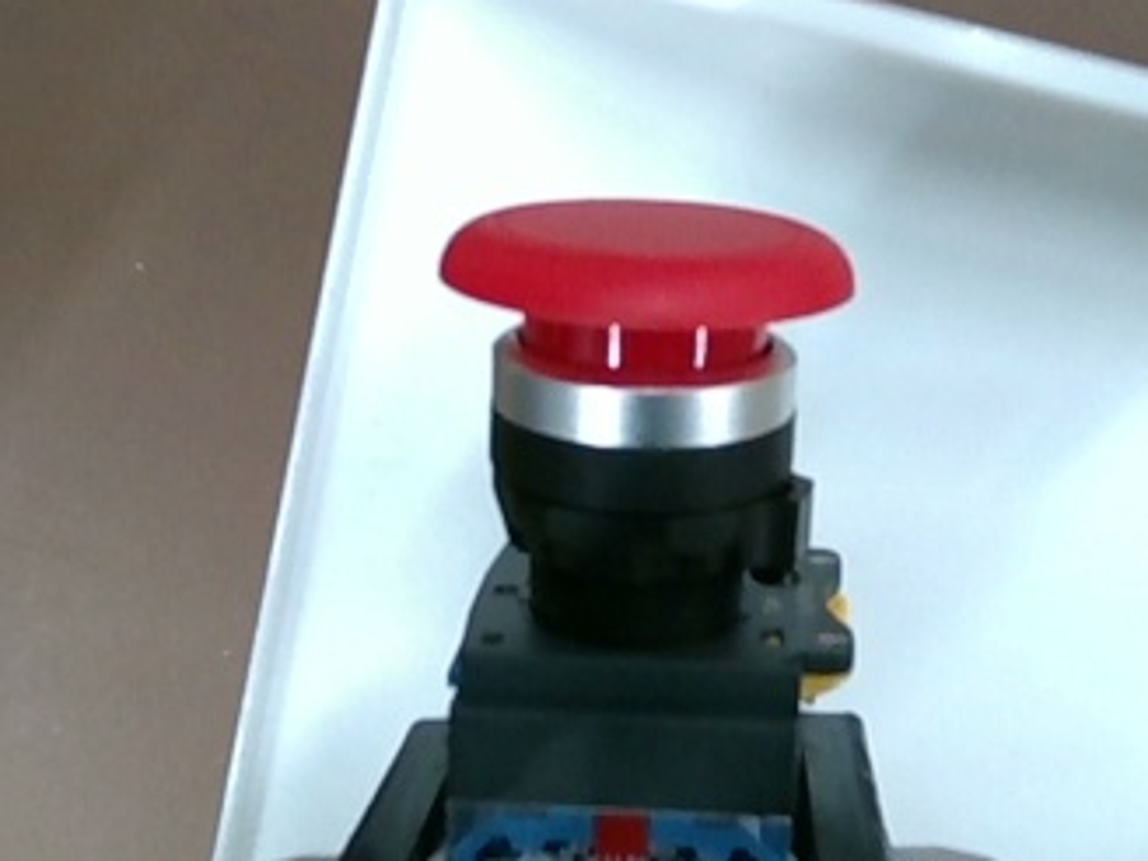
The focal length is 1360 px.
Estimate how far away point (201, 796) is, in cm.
40.8
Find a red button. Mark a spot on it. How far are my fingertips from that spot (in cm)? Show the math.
Where the fingertips would meet: at (632, 786), depth ≈ 16.4 cm
Red button: at (631, 288), depth ≈ 12.0 cm
Ahead = object depth - fingertip depth = 12.0 - 16.4 = -4.4 cm
Right of the fingertips ≈ 0.3 cm
Down from the fingertips ≈ -6.0 cm
Total distance = √(ahead² + right² + down²) = √((-4.4)² + 0.3² + (-6.0)²) = 7.4 cm
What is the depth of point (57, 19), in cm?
35.9
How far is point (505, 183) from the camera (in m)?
0.214
